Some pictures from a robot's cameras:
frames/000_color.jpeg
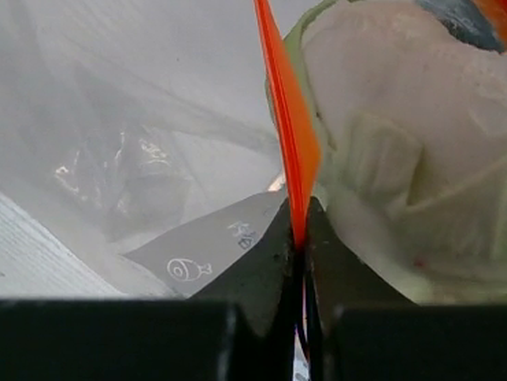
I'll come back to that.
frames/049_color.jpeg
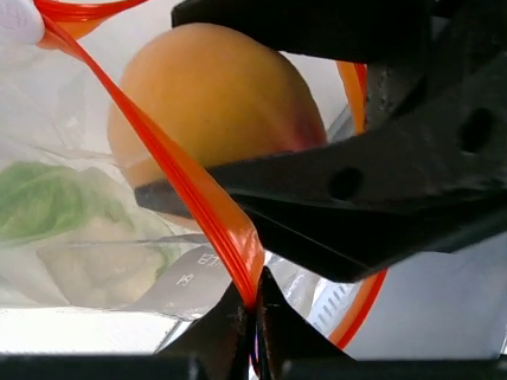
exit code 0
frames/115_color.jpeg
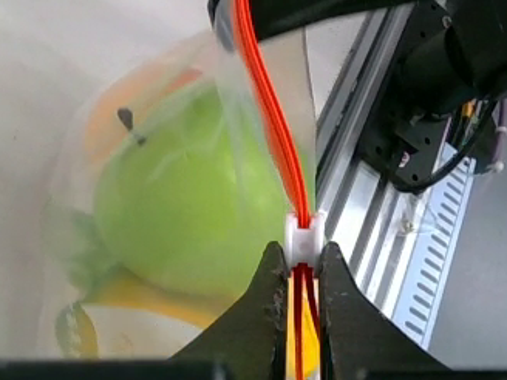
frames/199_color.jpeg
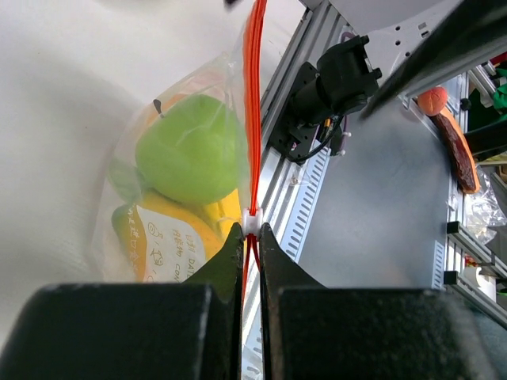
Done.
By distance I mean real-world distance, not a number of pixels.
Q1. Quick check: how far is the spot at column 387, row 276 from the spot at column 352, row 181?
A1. The distance is about 7.1in.

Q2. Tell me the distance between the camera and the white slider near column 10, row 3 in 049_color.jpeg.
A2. I'd say 6.5in.

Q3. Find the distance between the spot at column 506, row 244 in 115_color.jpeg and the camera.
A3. The spot at column 506, row 244 in 115_color.jpeg sits about 20.4in away.

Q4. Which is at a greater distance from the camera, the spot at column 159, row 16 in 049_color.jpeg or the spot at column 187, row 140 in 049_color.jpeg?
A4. The spot at column 159, row 16 in 049_color.jpeg is more distant.

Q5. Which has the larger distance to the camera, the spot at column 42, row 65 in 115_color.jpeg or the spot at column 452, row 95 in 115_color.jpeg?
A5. The spot at column 452, row 95 in 115_color.jpeg, I'd say.

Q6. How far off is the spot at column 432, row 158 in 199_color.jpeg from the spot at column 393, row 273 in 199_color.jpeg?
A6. I'd say 13.6in.

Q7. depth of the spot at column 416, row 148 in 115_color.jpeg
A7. Around 19.0in.

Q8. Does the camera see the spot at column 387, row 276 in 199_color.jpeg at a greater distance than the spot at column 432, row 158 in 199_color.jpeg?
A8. no

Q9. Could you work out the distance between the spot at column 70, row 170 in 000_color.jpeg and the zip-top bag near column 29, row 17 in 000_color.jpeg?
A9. Roughly 3.5in.

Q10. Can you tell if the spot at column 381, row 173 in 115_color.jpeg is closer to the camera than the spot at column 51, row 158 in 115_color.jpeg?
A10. no

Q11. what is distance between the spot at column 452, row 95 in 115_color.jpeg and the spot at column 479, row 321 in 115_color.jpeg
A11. ~7.3in

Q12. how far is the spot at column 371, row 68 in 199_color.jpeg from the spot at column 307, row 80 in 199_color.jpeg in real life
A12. Somewhere around 6.7in.

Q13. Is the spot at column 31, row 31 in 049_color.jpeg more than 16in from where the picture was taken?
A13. no

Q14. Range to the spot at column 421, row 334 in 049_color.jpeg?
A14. Somewhere near 24.3in.

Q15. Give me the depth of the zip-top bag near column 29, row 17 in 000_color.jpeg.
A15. Its depth is about 11.8in.

